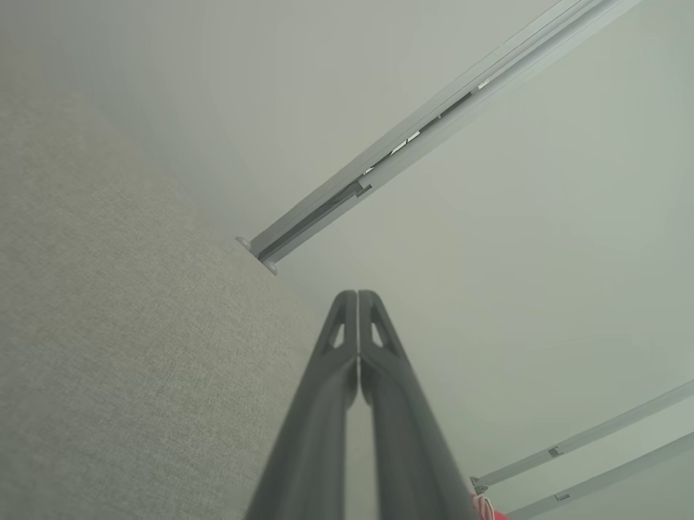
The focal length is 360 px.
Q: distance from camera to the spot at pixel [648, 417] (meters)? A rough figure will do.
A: ~0.91 meters
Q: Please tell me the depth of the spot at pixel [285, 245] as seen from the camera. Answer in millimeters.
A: ~711 millimeters
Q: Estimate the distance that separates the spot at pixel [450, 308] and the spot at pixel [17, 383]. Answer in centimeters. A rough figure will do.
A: ~76 centimeters
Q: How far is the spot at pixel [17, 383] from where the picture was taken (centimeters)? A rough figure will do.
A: ~15 centimeters
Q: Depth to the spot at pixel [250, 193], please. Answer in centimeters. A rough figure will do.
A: ~68 centimeters
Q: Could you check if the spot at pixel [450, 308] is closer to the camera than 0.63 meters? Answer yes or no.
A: No
